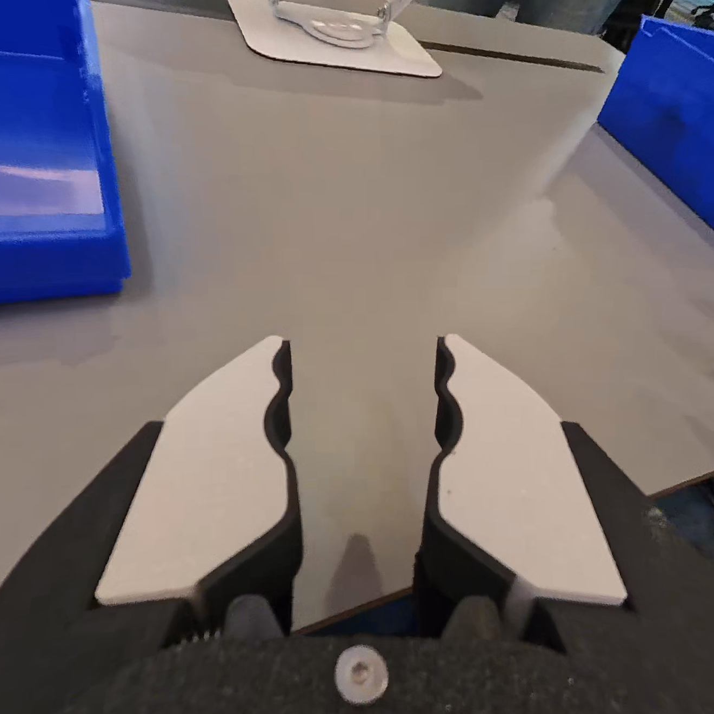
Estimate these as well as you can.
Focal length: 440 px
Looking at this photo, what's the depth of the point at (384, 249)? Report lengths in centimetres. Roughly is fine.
30 centimetres.

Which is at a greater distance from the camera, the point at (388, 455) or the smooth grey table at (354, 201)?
The smooth grey table at (354, 201).

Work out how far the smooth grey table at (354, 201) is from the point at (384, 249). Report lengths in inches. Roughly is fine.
2 inches.

